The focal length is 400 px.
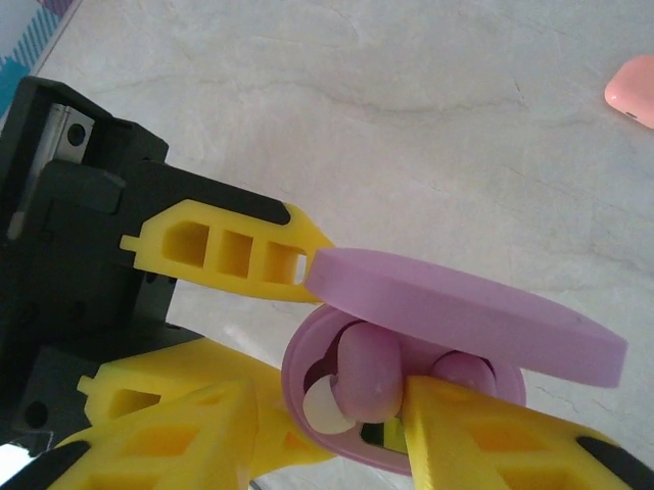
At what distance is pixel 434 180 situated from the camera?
0.370 metres

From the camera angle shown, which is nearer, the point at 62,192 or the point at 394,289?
the point at 394,289

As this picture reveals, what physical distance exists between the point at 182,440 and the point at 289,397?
30mm

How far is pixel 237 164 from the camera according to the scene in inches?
16.84

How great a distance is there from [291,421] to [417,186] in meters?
0.308

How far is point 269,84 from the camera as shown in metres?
0.427

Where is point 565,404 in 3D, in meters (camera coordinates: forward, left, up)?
(0.324, -0.198, -0.129)

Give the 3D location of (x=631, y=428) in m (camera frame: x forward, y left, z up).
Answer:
(0.311, -0.241, -0.142)

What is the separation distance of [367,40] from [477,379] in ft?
1.289

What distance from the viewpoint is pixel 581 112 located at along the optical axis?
34.1 cm

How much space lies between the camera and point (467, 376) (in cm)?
8.7

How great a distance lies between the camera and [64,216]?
0.315 ft

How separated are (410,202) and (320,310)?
0.971 feet

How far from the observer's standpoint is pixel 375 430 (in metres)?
0.094

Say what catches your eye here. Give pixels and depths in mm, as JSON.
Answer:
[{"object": "purple earbud", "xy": [368, 372], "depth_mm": 86}, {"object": "shut pink case", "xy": [633, 90], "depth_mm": 317}, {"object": "lid", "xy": [460, 311], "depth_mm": 59}, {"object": "pale marble tabletop", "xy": [409, 124], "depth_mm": 381}]

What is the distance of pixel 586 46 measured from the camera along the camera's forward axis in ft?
1.133

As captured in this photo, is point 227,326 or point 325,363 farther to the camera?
point 227,326

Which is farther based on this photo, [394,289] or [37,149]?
[37,149]
